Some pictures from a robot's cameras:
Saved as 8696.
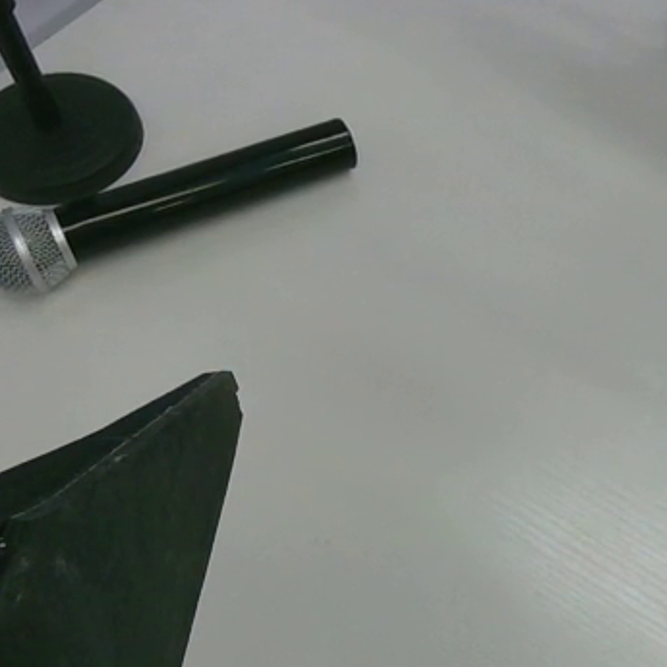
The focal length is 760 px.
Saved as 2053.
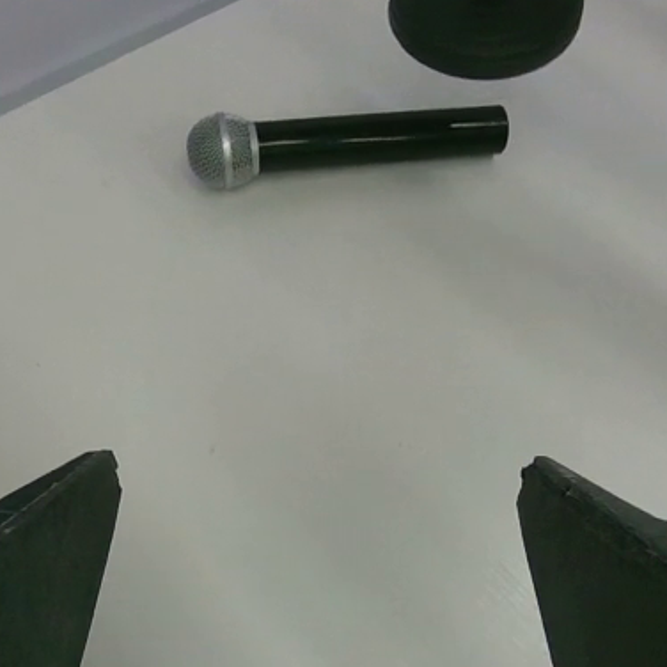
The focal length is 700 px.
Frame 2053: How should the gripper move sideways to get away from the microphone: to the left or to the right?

Right.

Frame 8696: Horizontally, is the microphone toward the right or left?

Left.

